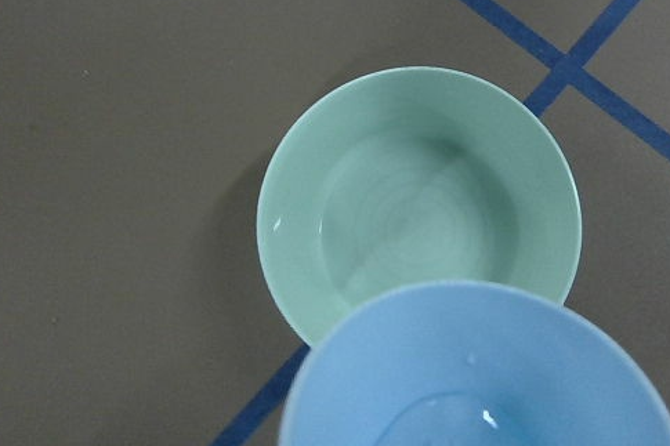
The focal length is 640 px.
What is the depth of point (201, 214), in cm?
28.3
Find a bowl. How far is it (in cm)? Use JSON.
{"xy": [417, 176], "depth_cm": 27.7}
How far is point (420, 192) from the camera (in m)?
0.28
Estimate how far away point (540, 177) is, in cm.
24.8
